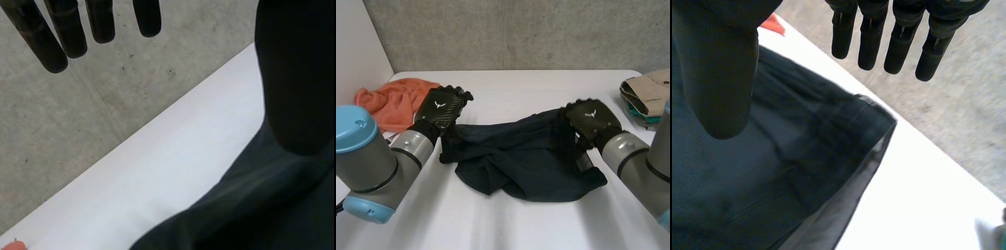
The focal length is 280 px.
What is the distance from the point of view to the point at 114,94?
68.7cm

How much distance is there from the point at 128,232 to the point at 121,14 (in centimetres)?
54.2

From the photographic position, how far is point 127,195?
43.3 centimetres

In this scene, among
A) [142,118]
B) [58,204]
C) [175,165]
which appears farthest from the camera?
[142,118]

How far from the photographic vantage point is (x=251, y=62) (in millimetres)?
706

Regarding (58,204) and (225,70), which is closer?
(58,204)

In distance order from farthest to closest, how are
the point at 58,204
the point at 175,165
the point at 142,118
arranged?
the point at 142,118, the point at 58,204, the point at 175,165

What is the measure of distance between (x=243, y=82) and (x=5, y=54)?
0.516 meters

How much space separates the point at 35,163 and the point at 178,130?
0.327 meters

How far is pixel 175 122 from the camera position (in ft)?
2.004

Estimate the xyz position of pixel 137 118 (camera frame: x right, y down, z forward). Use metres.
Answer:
(-0.078, -0.019, 0.718)

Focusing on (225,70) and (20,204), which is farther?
(225,70)

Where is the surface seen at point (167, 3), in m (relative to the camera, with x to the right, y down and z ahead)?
(0.000, -0.335, 0.749)

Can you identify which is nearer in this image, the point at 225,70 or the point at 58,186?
the point at 58,186

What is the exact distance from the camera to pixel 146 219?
35.2 cm

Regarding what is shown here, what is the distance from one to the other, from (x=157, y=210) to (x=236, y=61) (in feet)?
1.884

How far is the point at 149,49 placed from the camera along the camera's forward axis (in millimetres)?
729

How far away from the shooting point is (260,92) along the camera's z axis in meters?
0.514

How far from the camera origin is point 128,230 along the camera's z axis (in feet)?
1.144

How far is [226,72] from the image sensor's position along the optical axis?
0.758 meters

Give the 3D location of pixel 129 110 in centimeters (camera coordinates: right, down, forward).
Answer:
(-9.7, -3.6, 70.8)

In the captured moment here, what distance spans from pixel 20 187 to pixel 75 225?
9.22 inches

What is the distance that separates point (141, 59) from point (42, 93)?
0.859 ft
